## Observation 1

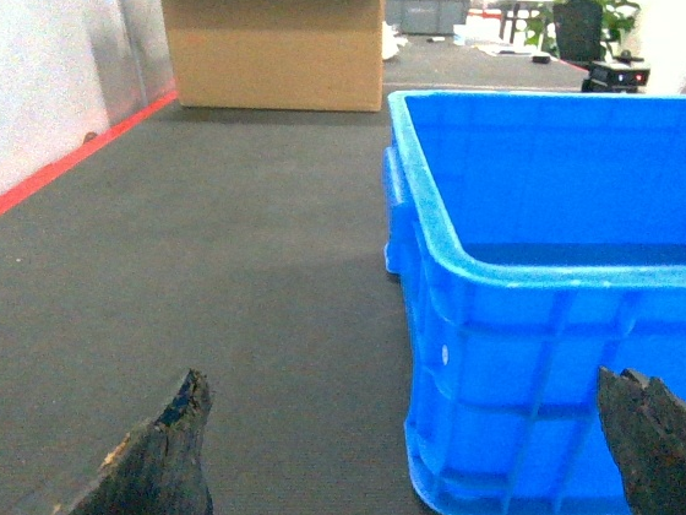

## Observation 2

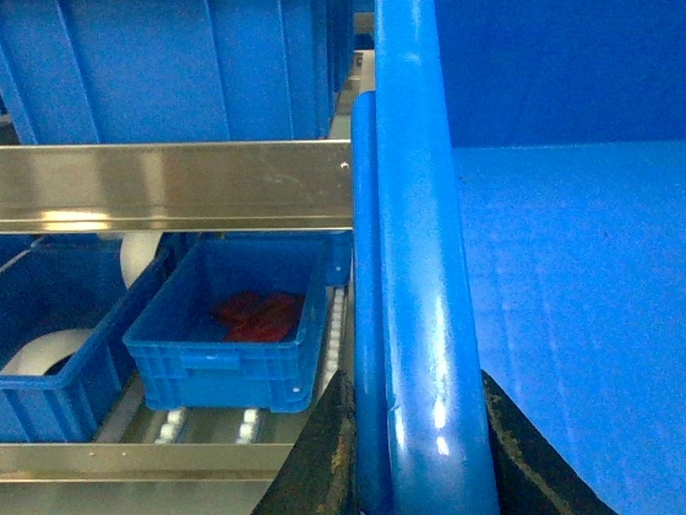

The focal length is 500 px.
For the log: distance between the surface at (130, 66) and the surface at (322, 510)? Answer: approx 510 millimeters
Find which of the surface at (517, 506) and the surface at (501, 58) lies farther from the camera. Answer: The surface at (501, 58) is deeper.
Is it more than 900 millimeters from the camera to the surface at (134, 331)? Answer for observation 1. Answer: no
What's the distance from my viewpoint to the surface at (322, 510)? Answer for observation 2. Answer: It's roughly 68 millimeters from the lens.
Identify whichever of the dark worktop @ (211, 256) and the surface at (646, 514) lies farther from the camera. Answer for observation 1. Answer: It would be the dark worktop @ (211, 256).
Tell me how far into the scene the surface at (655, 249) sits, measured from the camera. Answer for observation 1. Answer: That's 510 millimeters.
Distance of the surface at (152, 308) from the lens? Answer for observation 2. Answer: Maybe 953 millimeters.
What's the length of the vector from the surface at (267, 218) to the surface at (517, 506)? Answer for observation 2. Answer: Best guess: 472 millimeters.
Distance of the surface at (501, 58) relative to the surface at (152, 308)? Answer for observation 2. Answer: Around 853 millimeters.
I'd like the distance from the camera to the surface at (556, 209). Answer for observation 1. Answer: Around 504 millimeters.
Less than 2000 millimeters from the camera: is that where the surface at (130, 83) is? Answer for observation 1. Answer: yes
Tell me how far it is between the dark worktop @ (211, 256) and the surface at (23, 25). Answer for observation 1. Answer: It's about 556 millimeters.
